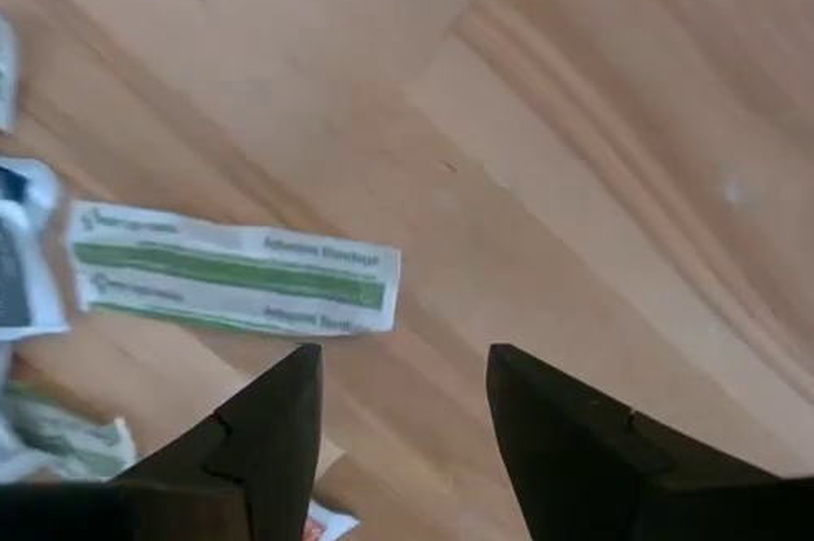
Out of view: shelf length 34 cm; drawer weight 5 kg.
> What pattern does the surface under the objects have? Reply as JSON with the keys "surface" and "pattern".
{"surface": "light brown wood", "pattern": "diagonal wood grain"}
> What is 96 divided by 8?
96 divided by 8 is 12.
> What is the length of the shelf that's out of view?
34 cm
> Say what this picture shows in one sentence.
Two black gripper fingers are above a wooden surface where several small packets and wrappers are scattered, mostly on the left.
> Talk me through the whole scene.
The camera looks down on a light brown wooden surface, with two dark gripper fingers reaching in from the bottom. A white wrapper with green stripes lies flat left of centre, and more small packets and wrappers are partly in view along the left side and bottom edge. The right side of the surface is mostly bare.
